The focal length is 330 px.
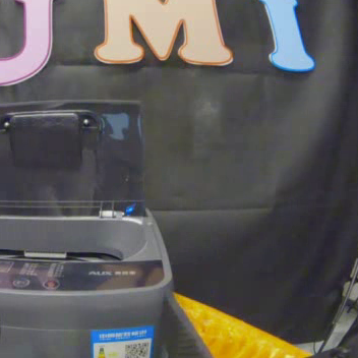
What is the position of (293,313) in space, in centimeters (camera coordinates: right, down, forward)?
(40.3, 49.1, 93.5)

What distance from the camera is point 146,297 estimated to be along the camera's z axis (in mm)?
339

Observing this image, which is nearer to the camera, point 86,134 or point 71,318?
point 71,318

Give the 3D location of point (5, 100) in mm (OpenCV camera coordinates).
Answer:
(-405, -218, 680)

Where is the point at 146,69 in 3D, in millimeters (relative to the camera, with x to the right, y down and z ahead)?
(-70, -304, 757)

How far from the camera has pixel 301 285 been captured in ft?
3.03

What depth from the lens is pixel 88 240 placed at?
63.3cm

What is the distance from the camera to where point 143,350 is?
1.100 ft

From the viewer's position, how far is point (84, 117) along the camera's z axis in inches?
28.51

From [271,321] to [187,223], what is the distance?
1.639 feet

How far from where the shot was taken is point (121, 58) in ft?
2.41

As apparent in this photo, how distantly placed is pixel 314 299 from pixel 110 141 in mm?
861

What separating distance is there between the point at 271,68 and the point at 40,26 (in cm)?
62.1

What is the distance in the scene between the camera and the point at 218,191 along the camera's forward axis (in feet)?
2.71

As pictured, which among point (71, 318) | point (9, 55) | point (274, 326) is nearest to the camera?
point (71, 318)

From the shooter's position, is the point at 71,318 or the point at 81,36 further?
the point at 81,36

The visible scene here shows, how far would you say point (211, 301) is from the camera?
34.16 inches

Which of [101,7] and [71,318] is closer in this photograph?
[71,318]

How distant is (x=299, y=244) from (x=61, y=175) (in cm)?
69.7

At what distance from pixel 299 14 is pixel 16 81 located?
860 millimetres

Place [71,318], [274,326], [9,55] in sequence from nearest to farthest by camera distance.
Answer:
[71,318] → [9,55] → [274,326]

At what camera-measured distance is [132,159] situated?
0.76m

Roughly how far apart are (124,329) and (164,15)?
2.600ft
